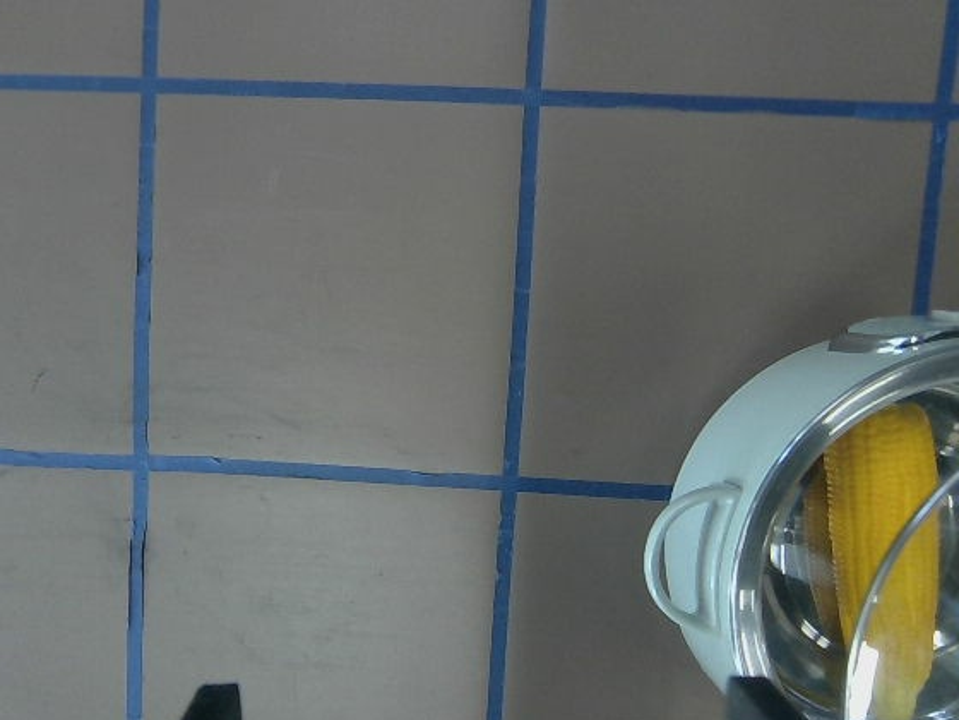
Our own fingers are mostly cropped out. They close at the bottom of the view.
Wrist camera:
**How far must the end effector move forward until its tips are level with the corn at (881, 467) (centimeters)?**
23.7 centimeters.

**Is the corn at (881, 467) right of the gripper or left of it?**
Right.

